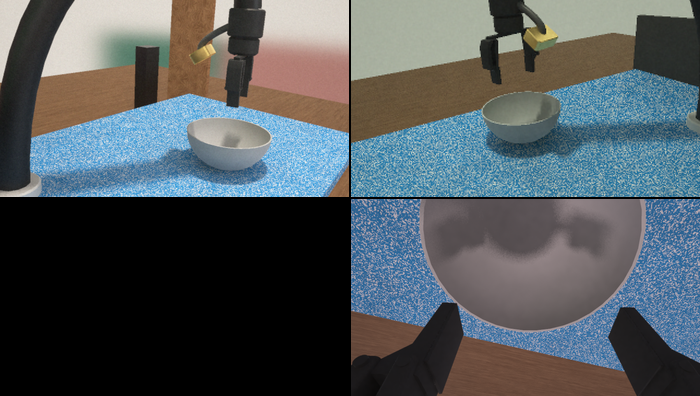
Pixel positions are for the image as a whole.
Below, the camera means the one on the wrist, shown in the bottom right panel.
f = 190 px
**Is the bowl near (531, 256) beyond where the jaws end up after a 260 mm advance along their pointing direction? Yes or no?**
no

